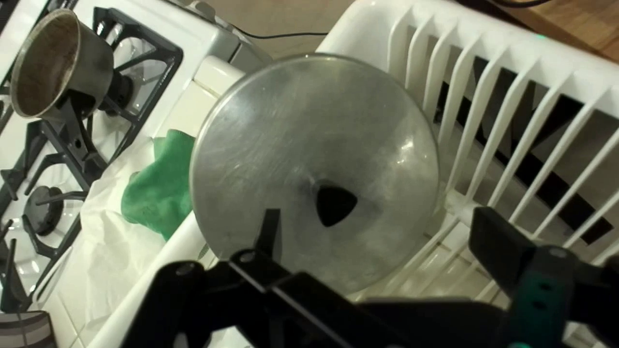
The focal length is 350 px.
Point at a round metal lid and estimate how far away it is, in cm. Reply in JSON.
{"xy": [315, 148], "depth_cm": 20.5}
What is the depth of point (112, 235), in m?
0.431
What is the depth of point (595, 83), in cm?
15.6
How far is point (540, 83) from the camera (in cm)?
17.3
